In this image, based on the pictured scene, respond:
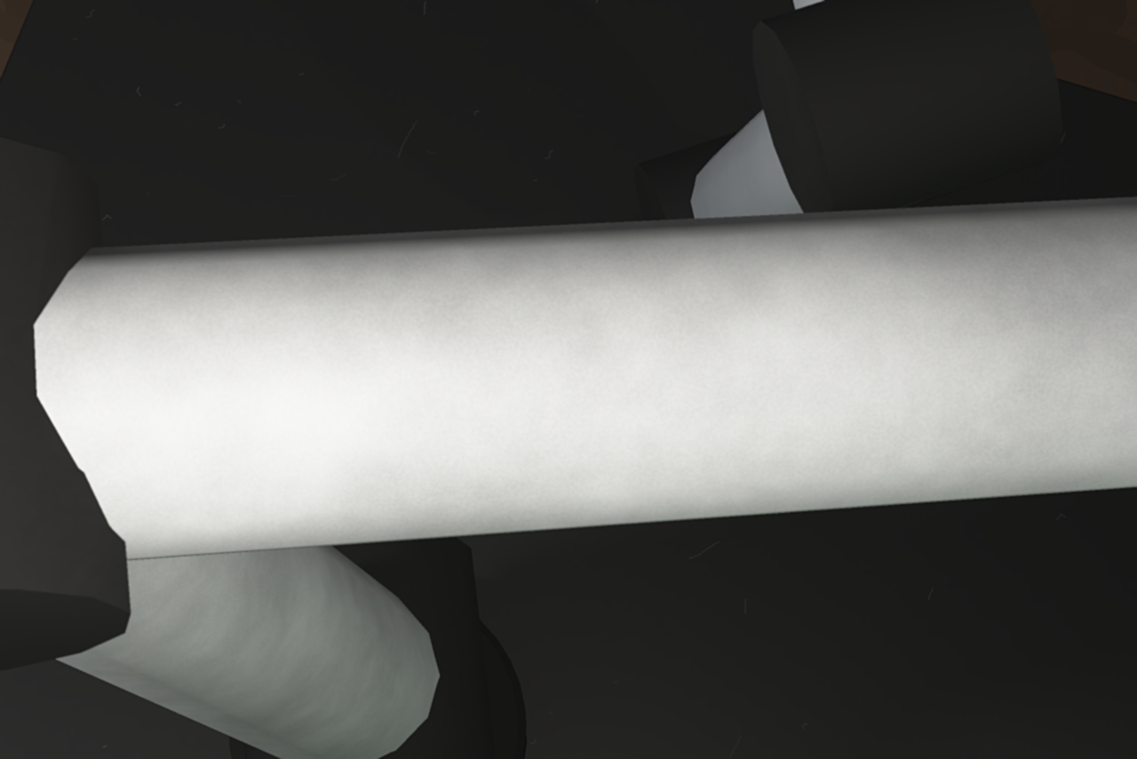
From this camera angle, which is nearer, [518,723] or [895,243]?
[895,243]

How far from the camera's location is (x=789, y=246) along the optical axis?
27.88 inches

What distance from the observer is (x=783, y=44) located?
0.87 metres

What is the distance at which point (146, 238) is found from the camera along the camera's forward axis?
1.36 meters

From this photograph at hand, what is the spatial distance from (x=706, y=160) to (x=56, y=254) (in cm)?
60.9

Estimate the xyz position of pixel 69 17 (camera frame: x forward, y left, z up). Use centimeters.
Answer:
(139.9, 26.7, 19.4)

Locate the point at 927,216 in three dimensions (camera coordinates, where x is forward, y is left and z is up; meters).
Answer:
(0.730, -0.100, 0.045)

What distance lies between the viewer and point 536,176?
137.6cm

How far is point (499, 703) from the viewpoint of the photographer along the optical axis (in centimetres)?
126.2

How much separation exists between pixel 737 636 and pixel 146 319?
2.254ft

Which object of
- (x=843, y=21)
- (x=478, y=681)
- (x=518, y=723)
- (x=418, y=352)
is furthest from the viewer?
(x=518, y=723)

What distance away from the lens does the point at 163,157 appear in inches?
54.21

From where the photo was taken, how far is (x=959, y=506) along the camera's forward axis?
4.354ft

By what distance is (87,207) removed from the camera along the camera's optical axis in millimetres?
694

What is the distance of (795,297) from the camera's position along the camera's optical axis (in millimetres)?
697

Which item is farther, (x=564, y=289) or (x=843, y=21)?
(x=843, y=21)

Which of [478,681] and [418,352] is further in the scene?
[478,681]

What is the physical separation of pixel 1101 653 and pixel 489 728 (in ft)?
1.11

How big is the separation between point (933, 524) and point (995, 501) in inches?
1.35

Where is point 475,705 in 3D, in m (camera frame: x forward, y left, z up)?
(1.138, 0.040, -0.142)

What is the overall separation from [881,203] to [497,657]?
1.479 feet

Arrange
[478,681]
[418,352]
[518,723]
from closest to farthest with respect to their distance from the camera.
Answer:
[418,352] → [478,681] → [518,723]

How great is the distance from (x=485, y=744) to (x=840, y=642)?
240mm
